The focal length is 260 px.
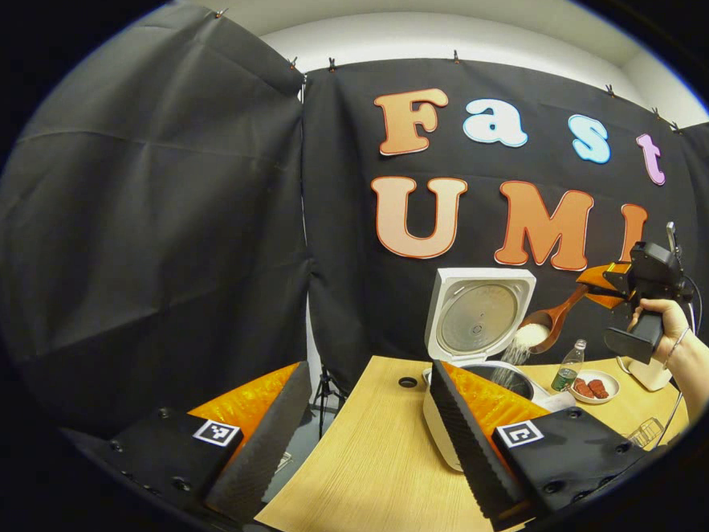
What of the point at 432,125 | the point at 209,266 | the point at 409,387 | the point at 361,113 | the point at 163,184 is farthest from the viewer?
the point at 361,113

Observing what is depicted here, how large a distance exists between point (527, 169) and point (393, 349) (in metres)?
0.939

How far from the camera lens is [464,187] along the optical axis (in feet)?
2.484

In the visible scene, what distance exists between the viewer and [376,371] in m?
0.781

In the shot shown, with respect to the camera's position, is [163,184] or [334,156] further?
[334,156]

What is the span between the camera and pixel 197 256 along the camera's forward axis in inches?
21.54

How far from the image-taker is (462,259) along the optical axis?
31.63 inches

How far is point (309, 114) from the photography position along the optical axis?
2.994ft

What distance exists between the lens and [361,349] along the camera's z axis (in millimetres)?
1102

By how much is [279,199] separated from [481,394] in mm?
884

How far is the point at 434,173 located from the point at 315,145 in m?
0.492

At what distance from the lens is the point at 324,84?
0.878 meters

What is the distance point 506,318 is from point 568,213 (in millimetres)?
529

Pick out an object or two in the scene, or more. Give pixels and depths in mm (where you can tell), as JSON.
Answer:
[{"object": "rice cooker", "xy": [482, 315], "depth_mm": 487}, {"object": "wooden spoon", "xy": [554, 321], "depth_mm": 332}, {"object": "table", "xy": [378, 468]}]

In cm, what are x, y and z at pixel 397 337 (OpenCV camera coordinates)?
(16.9, 33.1, 99.2)

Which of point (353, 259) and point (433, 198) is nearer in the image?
point (433, 198)

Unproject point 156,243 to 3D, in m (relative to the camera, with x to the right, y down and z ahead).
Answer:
(-0.429, -0.053, 0.432)

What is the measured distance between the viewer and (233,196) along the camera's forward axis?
2.112 feet
